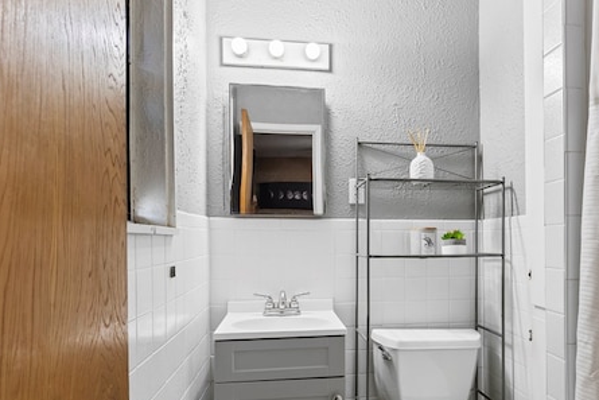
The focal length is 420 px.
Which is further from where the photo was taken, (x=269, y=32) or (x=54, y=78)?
(x=269, y=32)

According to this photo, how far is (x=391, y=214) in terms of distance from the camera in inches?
84.7

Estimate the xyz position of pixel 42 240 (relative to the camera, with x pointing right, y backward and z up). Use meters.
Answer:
(-0.21, -0.38, -0.04)

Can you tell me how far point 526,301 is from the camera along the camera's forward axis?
5.39 ft

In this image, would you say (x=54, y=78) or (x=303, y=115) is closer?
(x=54, y=78)

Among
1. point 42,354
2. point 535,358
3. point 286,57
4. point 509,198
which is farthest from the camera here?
point 286,57

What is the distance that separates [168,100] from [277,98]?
92 cm

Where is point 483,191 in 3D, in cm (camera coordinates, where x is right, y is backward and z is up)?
(95, -209, 4)

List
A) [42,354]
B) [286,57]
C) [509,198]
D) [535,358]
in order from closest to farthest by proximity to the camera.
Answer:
[42,354] → [535,358] → [509,198] → [286,57]

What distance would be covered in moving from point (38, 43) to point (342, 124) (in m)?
1.88

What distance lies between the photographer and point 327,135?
7.19 ft

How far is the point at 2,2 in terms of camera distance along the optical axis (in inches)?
13.3

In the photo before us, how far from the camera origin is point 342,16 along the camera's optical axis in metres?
2.25

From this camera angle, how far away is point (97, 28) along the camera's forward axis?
1.74ft

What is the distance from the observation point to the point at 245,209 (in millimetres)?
2106

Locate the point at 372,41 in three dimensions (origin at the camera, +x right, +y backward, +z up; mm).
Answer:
(388, -2248, 821)

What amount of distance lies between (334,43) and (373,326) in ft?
4.78

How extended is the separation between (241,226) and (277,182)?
28 centimetres

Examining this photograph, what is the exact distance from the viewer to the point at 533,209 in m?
1.62

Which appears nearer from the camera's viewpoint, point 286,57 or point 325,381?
point 325,381

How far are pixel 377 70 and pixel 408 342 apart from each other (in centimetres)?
138

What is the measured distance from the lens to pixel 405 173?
2185mm

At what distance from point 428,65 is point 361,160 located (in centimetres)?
64
